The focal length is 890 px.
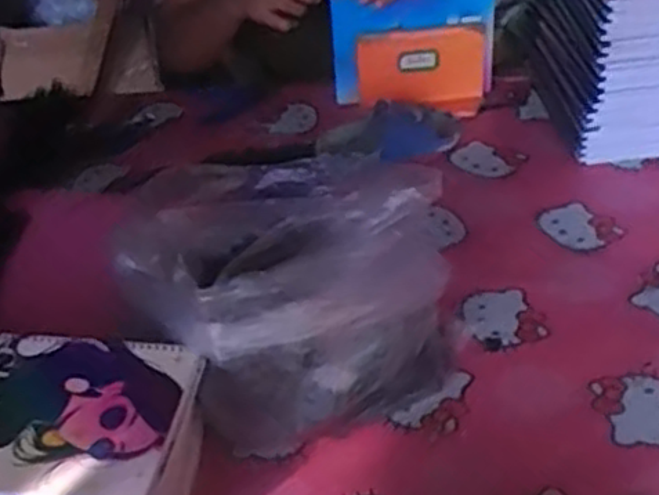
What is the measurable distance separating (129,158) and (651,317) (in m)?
0.67

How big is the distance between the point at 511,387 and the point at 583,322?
0.12 meters

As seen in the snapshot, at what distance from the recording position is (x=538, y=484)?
70.6cm

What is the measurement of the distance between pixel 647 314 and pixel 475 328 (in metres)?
0.17

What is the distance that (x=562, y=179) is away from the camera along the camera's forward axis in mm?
1042

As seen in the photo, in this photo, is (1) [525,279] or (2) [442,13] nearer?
(1) [525,279]

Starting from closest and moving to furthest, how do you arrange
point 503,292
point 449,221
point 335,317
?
point 335,317
point 503,292
point 449,221

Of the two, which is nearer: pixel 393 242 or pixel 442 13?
pixel 393 242

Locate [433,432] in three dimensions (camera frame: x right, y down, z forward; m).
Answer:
(0.088, 0.158, 0.757)

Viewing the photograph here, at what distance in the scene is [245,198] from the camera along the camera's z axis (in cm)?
88.9

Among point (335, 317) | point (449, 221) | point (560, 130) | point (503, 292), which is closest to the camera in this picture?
point (335, 317)

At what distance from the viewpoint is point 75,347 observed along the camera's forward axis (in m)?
0.68

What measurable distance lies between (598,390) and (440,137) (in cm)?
42.2

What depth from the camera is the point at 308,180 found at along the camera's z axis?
0.92 metres

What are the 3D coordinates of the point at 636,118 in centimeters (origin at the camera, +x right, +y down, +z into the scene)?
(35.1, -14.8, 103.4)

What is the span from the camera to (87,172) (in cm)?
112.6

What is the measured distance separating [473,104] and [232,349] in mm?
649

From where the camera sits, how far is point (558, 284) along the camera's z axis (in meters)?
0.90

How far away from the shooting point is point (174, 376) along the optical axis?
0.66 m

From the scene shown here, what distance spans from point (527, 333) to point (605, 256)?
5.95 inches

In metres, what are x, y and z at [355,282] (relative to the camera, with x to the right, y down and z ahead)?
(0.021, 0.028, 0.708)

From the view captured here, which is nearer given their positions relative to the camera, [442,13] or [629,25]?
[629,25]

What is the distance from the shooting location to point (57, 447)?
0.61 metres
